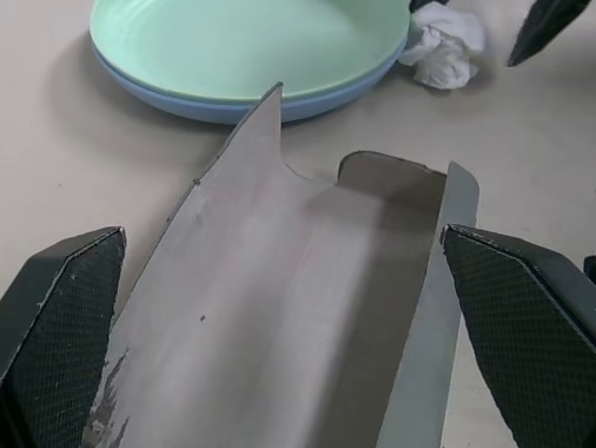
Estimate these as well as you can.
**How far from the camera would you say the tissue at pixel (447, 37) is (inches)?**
10.9 in

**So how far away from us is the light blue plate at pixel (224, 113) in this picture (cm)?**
23.0 cm

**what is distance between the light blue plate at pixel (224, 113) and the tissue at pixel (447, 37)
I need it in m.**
0.149 m

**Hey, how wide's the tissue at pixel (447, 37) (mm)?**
40 mm

